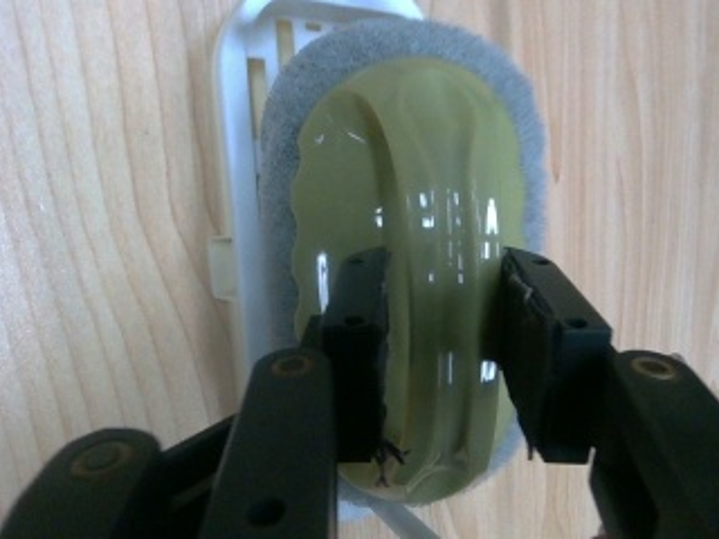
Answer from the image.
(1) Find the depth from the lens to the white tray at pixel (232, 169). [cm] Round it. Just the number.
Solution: 14
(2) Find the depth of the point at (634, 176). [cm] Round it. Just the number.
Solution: 25
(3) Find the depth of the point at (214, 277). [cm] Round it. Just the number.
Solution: 15
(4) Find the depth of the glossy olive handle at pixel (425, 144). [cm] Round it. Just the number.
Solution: 9
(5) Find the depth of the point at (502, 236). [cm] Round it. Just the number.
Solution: 9
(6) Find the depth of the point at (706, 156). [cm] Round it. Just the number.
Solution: 28
